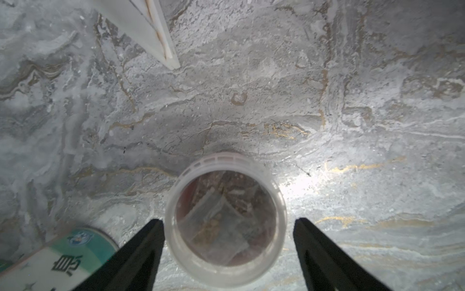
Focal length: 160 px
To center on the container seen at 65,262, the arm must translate left.
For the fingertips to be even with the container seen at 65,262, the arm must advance 0.009 meters.
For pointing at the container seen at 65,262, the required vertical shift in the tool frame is down.
